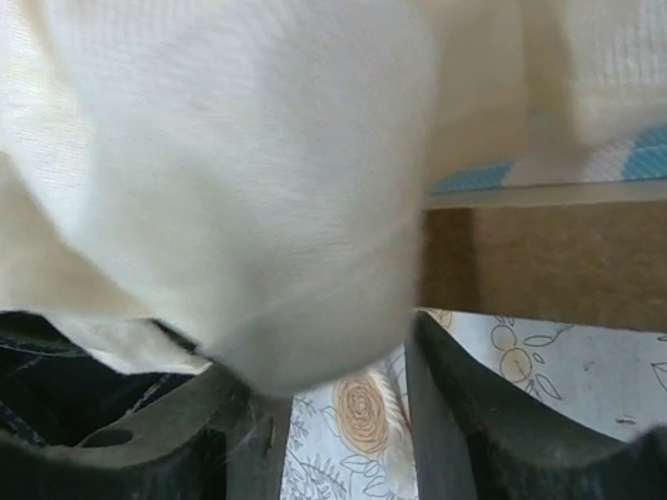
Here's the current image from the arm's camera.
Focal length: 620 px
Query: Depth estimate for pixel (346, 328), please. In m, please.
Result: 0.078
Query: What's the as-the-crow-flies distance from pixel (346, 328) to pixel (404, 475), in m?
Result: 0.186
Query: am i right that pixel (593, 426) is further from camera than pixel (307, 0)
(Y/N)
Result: Y
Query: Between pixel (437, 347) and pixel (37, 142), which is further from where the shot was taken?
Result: pixel (437, 347)
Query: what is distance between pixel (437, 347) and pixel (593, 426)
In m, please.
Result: 0.096
